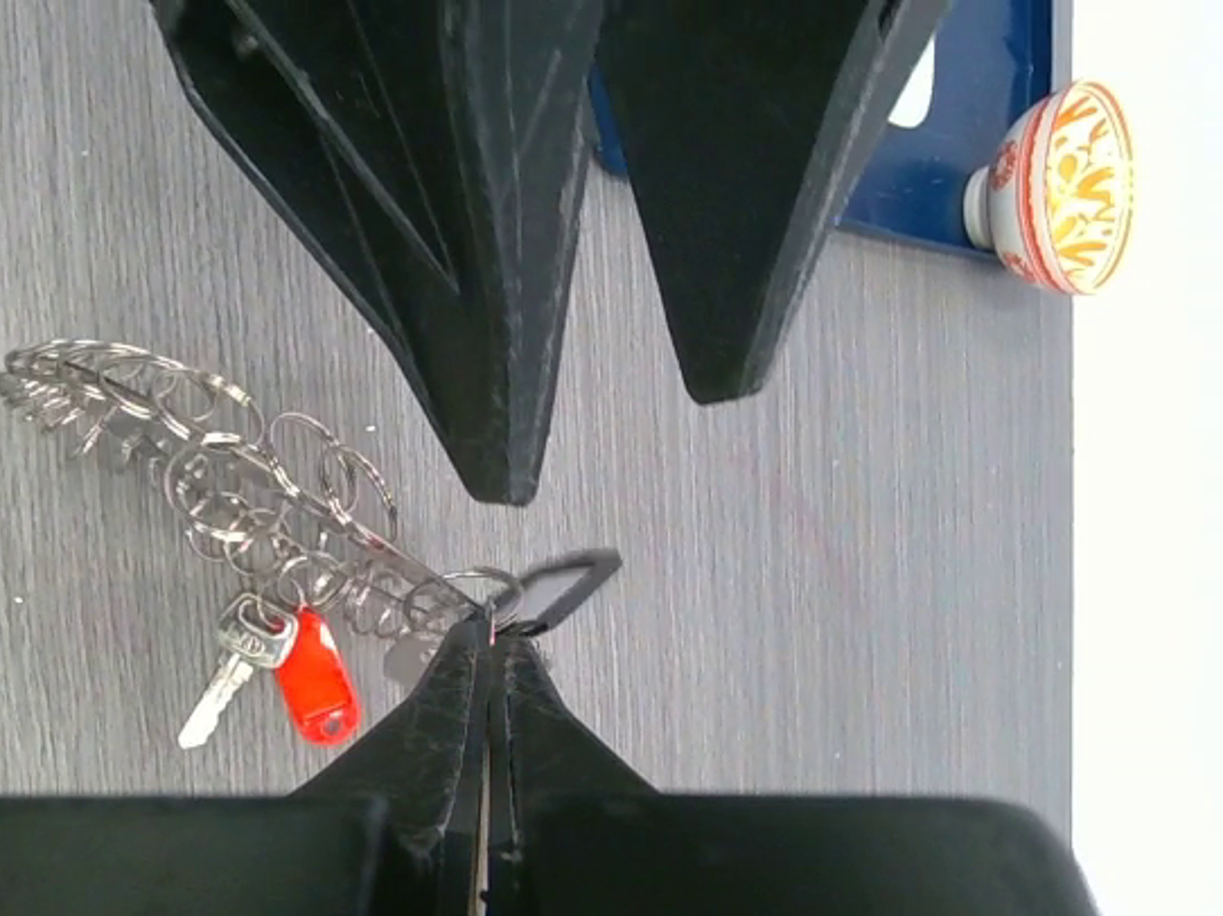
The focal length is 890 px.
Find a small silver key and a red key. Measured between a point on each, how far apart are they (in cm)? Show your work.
Small silver key: at (258, 632), depth: about 29.0 cm
Red key: at (317, 689), depth: about 29.3 cm
Offset in the image plane: about 2.7 cm
Depth offset = 29.3 - 29.0 = 0.3 cm
Total distance = sqrt(offset in the image plane^2 + depth offset^2) = sqrt(2.7^2 + 0.3^2) = 2.7 cm
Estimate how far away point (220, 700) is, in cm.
28.4
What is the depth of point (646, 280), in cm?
37.8
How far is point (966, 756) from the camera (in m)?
0.53
